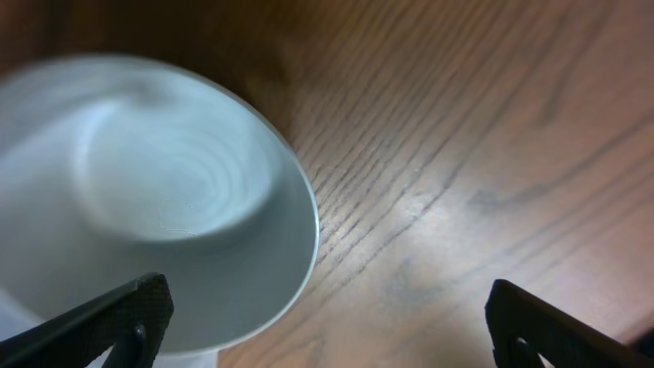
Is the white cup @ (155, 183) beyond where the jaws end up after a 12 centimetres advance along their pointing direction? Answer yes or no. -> no
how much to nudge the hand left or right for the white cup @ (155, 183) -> left 7.9 centimetres
